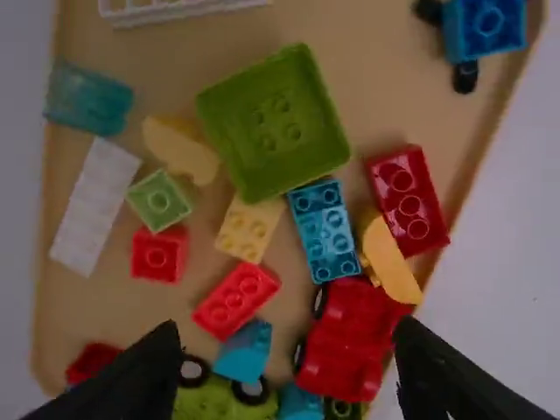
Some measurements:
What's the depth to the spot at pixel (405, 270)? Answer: Approximately 20.7 cm.
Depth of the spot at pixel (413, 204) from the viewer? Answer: Approximately 20.6 cm.
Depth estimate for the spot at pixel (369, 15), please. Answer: Approximately 19.6 cm.
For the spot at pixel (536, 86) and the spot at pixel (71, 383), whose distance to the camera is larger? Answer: The spot at pixel (71, 383).
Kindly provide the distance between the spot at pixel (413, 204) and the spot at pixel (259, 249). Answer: Approximately 10.0 cm.
